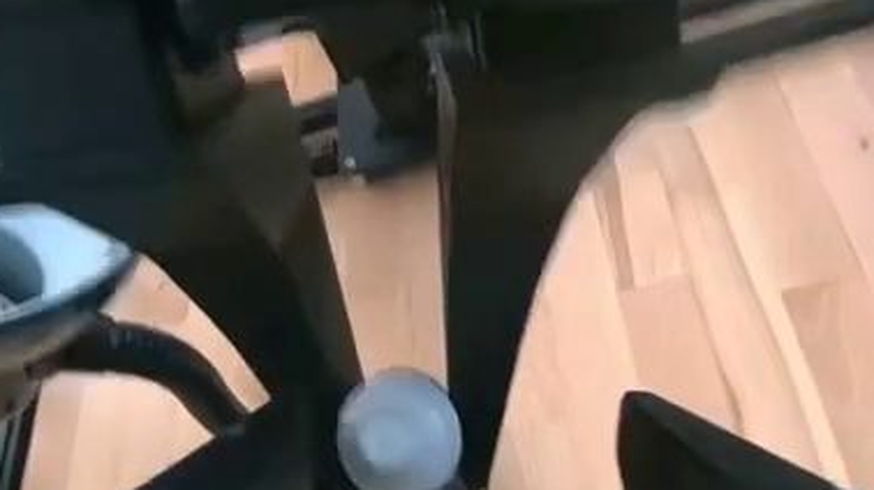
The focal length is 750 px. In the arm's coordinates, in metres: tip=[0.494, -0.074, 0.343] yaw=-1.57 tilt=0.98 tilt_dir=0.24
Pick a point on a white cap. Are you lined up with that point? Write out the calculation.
White cap: at (396, 421)
Spot straight below the gripper: (460, 447)
Gap right in the image ~ -0.006 m
Gap up in the image ~ 0.000 m
Image right, in the arm's axes = (cos(yaw), sin(yaw)) = (cos(-1.57), sin(-1.57)) = (0.001, -1.000)
Image up, in the arm's axes = (-sin(yaw), cos(yaw)) = (1.000, 0.001)
Move = gap right * image right + gap up * image up = -0.006 * (0.001, -1.000) + 0.000 * (1.000, 0.001) = (0.000, 0.006) m
New position = tip + move = (0.494, -0.074) + (0.000, 0.006) = (0.494, -0.068) m
Distance to move = sqrt(0.000**2 + 0.006**2) = 0.006 m
Lined up (within 0.02 m)? 0.006 < 0.02, so yes
